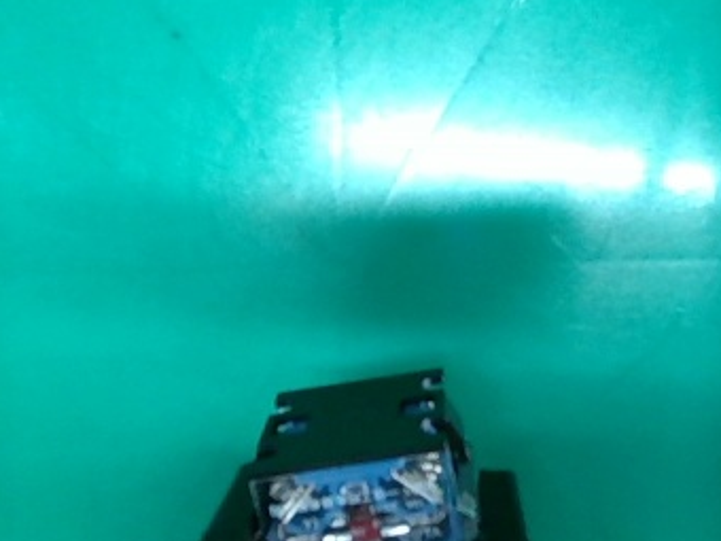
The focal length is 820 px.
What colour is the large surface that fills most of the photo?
The surface is a bluish green.
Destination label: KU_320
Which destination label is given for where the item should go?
KU_320
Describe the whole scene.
A shiny green surface fills most of the view, with bright light reflected near the top and a few faint lines or scratches. At the bottom is a dark, box-shaped object with an open face showing blue, silvery and red parts, with dark shapes on either side of it.
Depth comparison between the spot at pixel (677, 527) and the spot near (363, 522): which is farther?
The spot at pixel (677, 527).
Work out which of the spot at pixel (283, 213) and the spot at pixel (300, 425) is closer to the camera.
The spot at pixel (300, 425).
Camera distance of the spot at pixel (306, 189)?
200 mm.
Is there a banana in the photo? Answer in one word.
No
